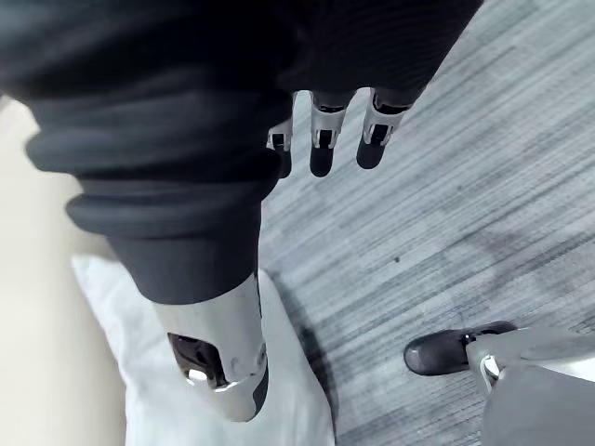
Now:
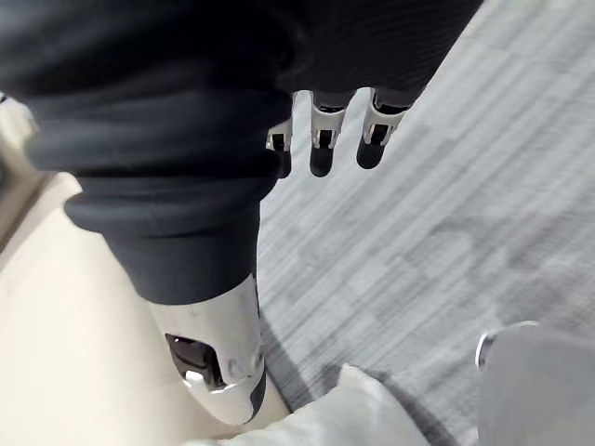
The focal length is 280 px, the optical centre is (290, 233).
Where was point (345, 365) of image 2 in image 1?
hidden
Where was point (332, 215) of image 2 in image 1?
hidden
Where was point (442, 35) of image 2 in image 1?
on the gripper
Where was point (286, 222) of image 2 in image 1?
hidden
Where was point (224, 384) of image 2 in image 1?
on the gripper
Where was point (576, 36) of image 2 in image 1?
[481, 15]
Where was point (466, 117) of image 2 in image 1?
hidden
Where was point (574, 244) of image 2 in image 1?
[413, 185]
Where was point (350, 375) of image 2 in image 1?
hidden
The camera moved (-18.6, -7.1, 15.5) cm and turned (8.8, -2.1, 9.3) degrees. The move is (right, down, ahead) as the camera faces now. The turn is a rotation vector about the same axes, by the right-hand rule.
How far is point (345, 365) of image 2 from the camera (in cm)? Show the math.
In image 1: hidden, so can't triangulate
Estimated depth ≈ 58.3 cm
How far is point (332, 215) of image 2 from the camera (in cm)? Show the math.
In image 1: hidden, so can't triangulate
Estimated depth ≈ 71.5 cm
